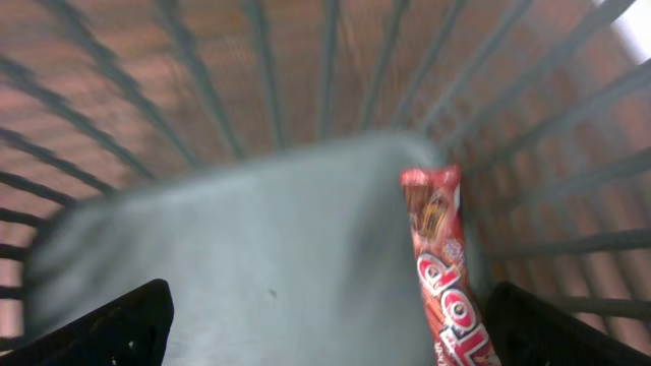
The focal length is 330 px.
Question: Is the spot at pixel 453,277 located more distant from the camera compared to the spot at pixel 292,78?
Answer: yes

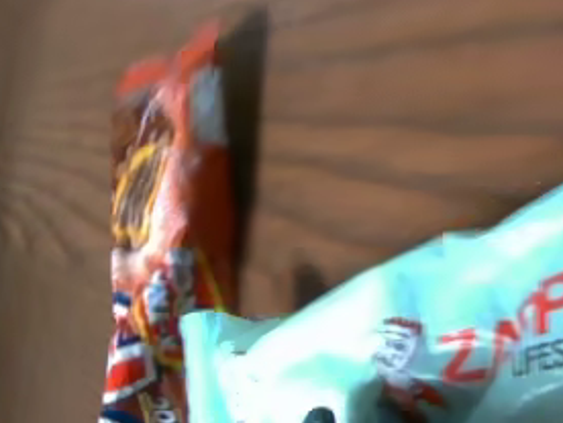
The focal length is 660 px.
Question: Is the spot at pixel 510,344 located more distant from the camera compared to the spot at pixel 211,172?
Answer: no

